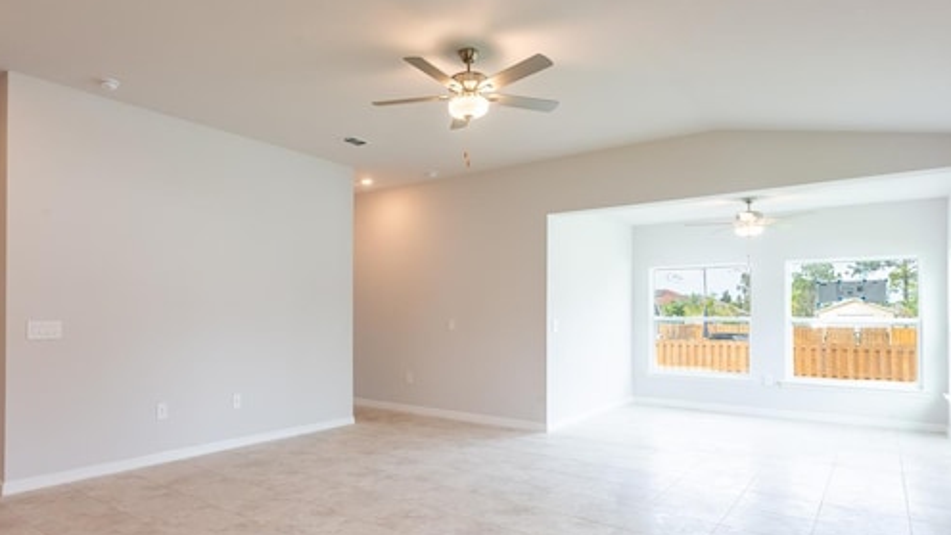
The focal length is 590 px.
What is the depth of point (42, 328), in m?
4.277
